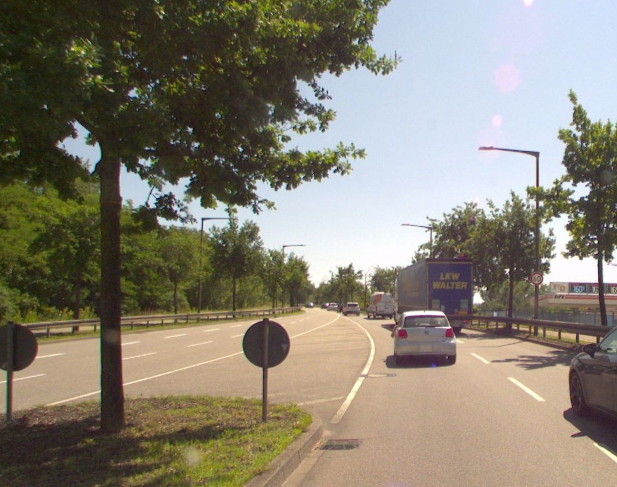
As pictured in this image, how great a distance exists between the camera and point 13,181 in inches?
332

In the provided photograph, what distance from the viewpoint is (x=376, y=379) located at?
1180 cm

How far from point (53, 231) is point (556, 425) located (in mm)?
31570

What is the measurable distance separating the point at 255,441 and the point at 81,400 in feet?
19.7

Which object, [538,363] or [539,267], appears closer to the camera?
[538,363]

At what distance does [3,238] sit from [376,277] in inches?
1849

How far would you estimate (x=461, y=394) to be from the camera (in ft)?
30.6

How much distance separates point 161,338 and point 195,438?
25.4 meters

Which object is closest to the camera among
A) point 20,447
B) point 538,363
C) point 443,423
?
point 20,447

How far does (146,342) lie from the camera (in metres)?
28.1

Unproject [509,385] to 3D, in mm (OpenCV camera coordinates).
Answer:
(3925, 2718, 10155)

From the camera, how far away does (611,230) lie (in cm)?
1568

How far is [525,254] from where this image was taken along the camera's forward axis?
26.5 m

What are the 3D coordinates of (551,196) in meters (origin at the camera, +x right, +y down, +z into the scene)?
(8.04, -1.62, 17.41)

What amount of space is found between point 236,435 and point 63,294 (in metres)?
39.8

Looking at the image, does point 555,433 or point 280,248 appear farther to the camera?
point 280,248

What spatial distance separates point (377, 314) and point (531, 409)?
161 feet

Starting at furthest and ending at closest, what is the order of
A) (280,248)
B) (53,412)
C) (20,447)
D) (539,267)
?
(280,248) → (539,267) → (53,412) → (20,447)

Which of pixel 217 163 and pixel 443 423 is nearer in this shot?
pixel 443 423

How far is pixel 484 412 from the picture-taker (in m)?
7.59

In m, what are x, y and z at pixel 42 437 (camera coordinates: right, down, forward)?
(-2.77, 2.12, 6.76)

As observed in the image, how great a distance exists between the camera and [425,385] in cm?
1067

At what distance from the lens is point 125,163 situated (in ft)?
19.8
